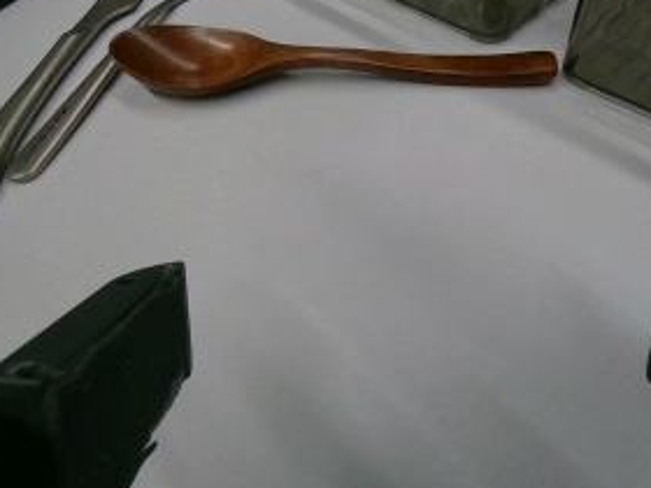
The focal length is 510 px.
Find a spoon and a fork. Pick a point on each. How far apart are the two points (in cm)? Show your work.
Spoon: pixel (187, 61), depth ~ 20.5 cm
Fork: pixel (43, 138), depth ~ 20.2 cm
Difference in the image plane ~ 6.5 cm
Depth difference = 20.5 - 20.2 = 0.3 cm
Distance = sqrt(difference in the image plane**2 + depth difference**2) = sqrt(6.5**2 + 0.3**2) = 6.5 cm
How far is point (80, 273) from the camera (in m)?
0.163
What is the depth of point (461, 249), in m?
0.156
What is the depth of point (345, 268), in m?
0.156
